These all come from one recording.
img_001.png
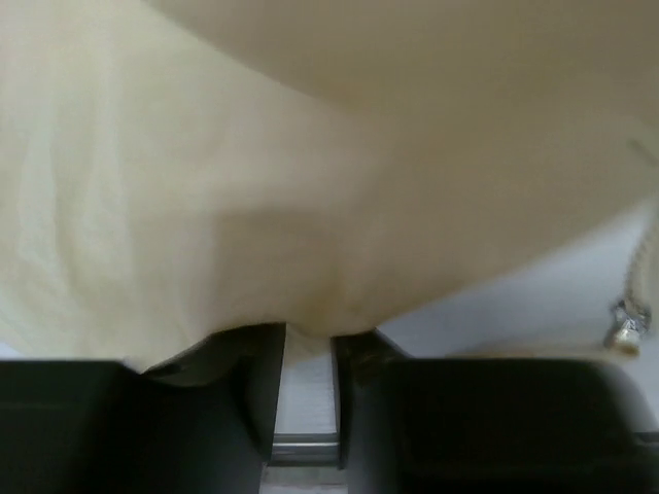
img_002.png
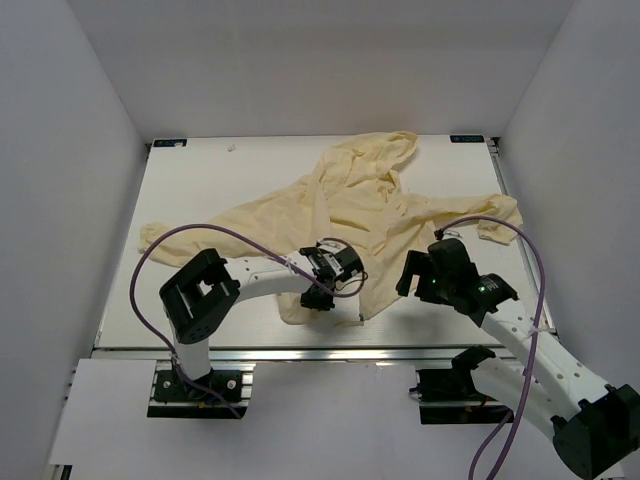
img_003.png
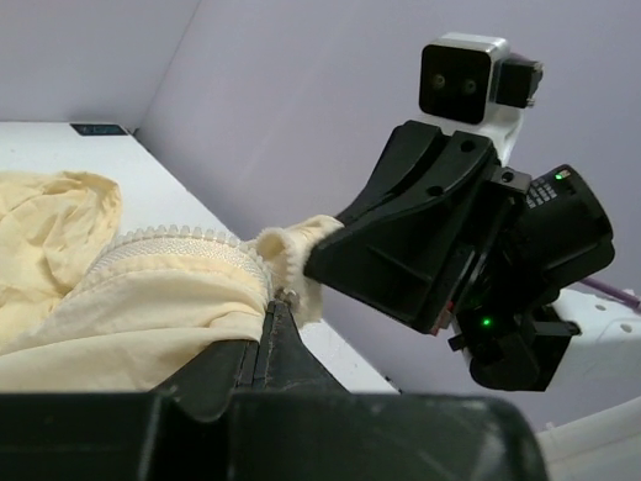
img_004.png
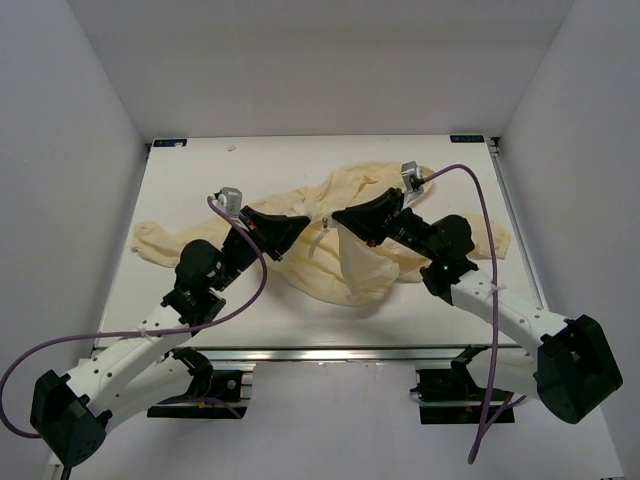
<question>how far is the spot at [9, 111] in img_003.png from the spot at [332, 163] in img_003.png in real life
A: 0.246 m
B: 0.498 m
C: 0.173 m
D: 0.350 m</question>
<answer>B: 0.498 m</answer>
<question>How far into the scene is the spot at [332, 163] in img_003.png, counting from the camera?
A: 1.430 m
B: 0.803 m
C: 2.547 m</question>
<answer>B: 0.803 m</answer>
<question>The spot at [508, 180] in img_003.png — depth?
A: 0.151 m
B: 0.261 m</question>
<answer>B: 0.261 m</answer>
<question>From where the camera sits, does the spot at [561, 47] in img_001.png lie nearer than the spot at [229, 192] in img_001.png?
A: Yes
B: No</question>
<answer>A: Yes</answer>
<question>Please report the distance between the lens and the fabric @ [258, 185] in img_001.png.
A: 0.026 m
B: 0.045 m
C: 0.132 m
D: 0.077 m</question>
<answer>C: 0.132 m</answer>
